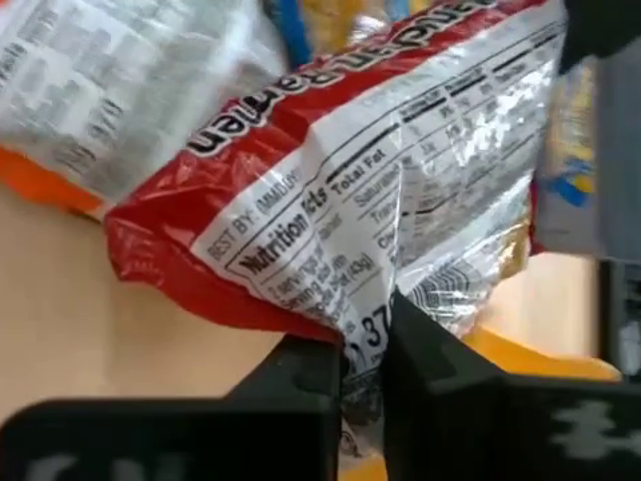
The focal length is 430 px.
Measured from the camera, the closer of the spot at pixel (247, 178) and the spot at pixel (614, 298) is the spot at pixel (247, 178).
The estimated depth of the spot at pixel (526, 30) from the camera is 114 millimeters.
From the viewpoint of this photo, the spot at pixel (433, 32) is 108 millimeters away.
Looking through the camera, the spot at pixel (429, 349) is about 74 millimeters away.
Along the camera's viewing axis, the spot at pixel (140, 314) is 168 millimeters out.
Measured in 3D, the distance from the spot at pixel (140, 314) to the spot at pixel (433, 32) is 142 millimeters.
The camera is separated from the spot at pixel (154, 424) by 33 millimeters.
